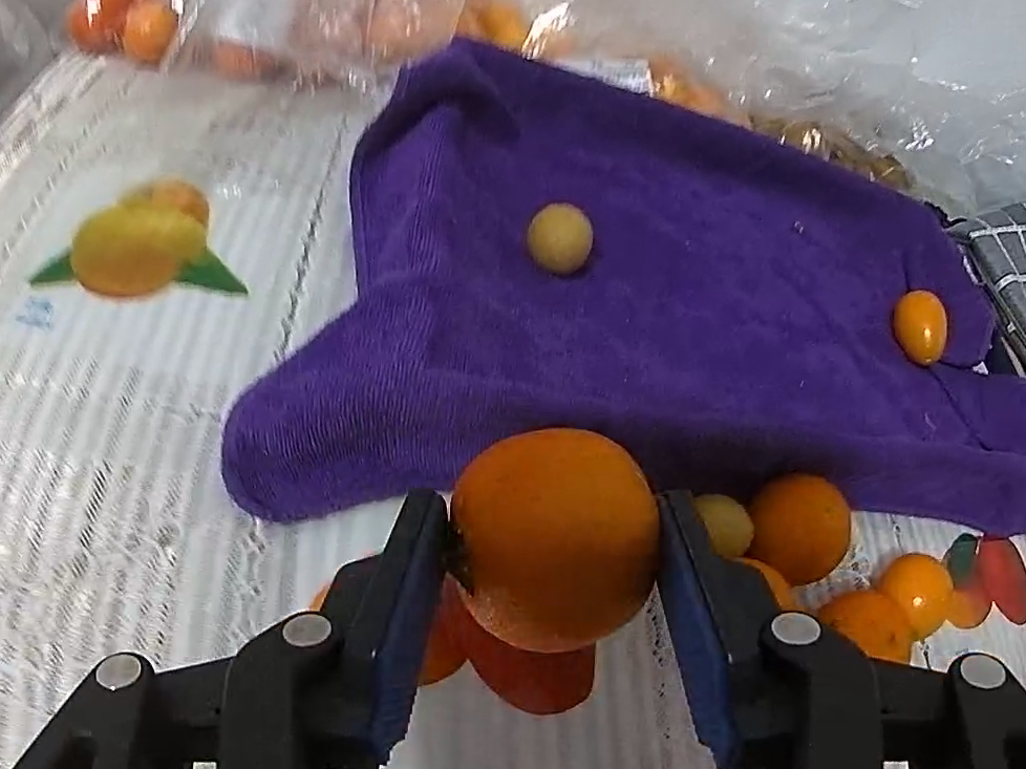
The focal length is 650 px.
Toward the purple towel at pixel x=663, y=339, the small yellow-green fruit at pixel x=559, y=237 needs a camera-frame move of 4.2 centimetres right, 3.9 centimetres down and 1.2 centimetres forward.
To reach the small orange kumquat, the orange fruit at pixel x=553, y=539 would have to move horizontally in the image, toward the right.
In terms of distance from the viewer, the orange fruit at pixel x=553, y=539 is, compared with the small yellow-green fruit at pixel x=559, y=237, closer.
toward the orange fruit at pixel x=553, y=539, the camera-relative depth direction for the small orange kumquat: closer
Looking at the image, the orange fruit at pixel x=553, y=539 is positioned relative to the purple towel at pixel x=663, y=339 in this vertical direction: down.
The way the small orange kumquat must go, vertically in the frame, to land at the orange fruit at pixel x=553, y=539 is down.
